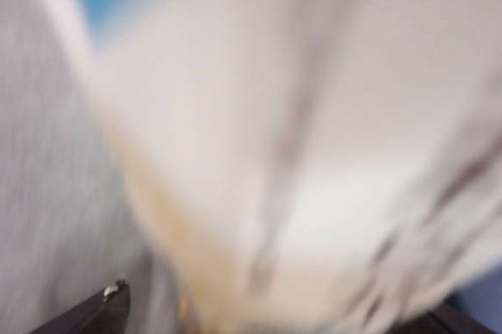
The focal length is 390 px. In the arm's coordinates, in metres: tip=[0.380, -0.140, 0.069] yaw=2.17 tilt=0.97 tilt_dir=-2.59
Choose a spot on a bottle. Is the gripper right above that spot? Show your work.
Bottle: at (288, 159)
Where the gripper would land: (255, 326)
Offset right in the picture ~ -0.004 m
Offset up in the picture ~ -0.016 m (measured parallel to the ground, though from here the point appears above the landing spot)
Picture right, in the arm's axes = (cos(yaw), sin(yaw)) = (cos(2.17), sin(2.17)) = (-0.564, 0.826)
Picture up, in the arm's axes = (-sin(yaw), cos(yaw)) = (-0.826, -0.564)
Move = offset right * picture right + offset up * picture up = -0.004 * (-0.564, 0.826) + (-0.016) * (-0.826, -0.564) = (0.015, 0.006) m
New position = tip + move = (0.380, -0.140) + (0.015, 0.006) = (0.395, -0.134) m
Length of the move = sqrt(0.015**2 + 0.006**2) = 0.016 m
Lined up (within 0.02 m)? 0.016 < 0.02, so yes
